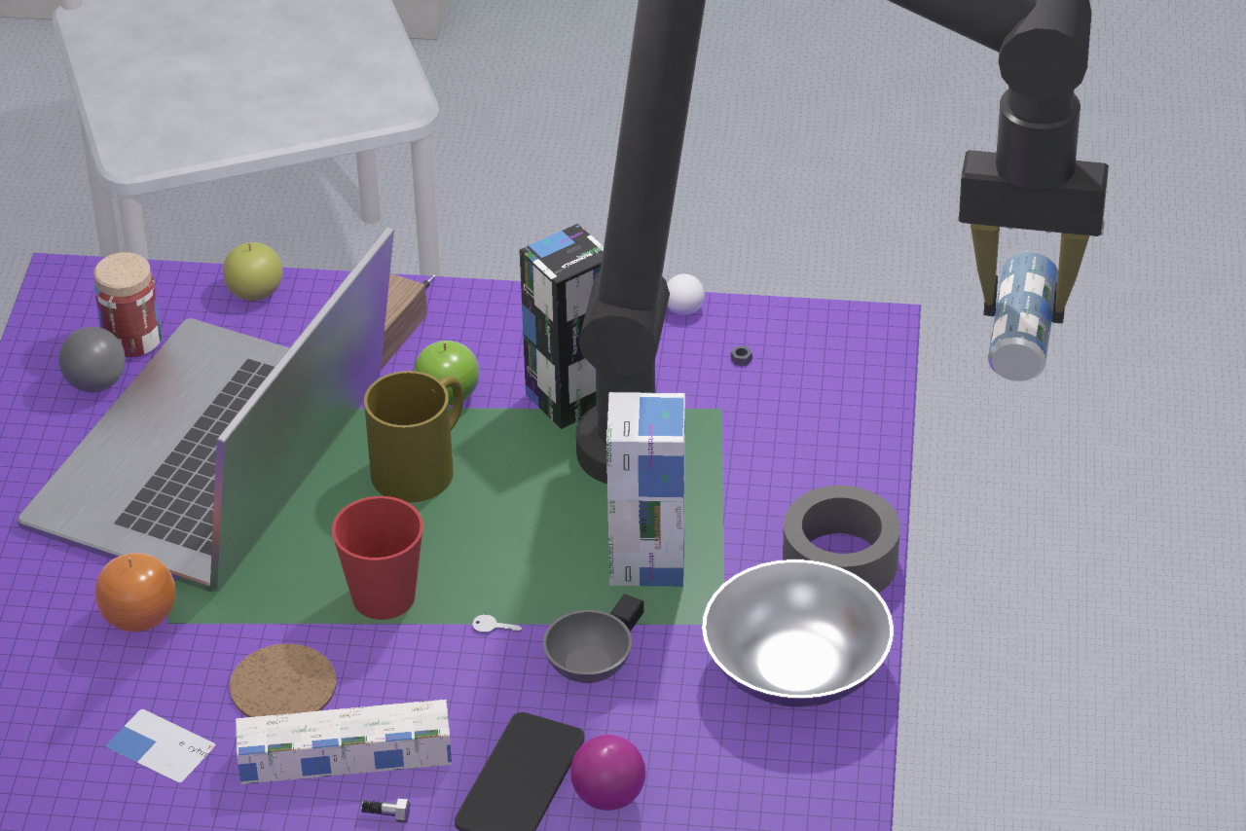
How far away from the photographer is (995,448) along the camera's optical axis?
4.265 meters

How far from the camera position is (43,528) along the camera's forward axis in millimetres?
3087

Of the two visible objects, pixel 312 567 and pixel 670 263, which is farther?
pixel 670 263

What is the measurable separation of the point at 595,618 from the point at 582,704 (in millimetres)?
90

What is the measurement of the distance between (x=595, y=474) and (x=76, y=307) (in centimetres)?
61.0

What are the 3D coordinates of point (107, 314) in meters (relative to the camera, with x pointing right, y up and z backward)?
(-0.525, 0.103, -3.248)

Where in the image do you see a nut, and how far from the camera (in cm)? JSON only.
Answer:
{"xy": [741, 355], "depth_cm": 328.0}

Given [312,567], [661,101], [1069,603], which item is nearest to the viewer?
[661,101]

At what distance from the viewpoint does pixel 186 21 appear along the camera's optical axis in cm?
421.8

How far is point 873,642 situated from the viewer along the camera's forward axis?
115.94 inches

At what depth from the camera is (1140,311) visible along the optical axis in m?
4.467

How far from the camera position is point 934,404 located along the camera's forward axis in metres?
4.330

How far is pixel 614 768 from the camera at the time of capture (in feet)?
9.148

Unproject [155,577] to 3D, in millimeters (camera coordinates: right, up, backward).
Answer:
(-434, -151, -2965)

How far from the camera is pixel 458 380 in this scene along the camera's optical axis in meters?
3.145

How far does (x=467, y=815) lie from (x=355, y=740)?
12.2 centimetres

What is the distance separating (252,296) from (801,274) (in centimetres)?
136.9
